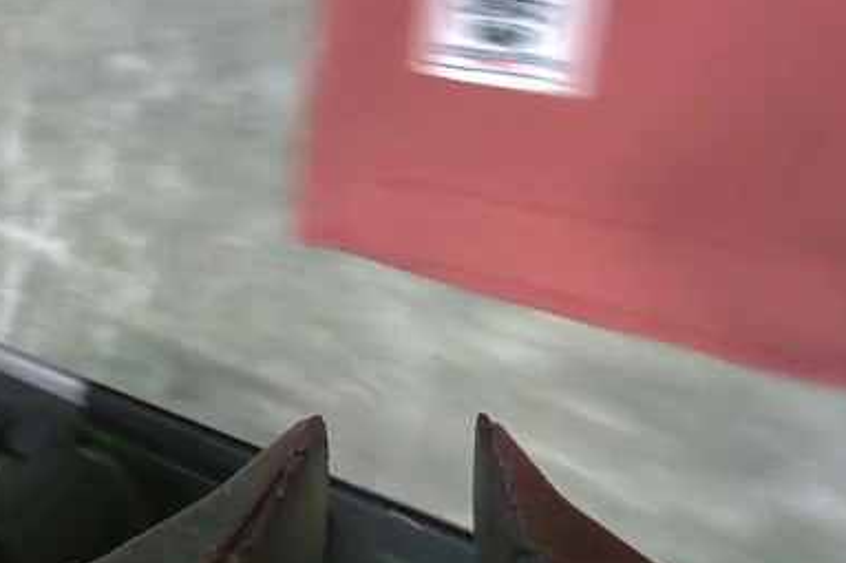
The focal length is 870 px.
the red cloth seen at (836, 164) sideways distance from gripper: Right by 99 mm.
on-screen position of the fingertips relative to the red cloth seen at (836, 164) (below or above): Below.
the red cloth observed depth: 199 mm.
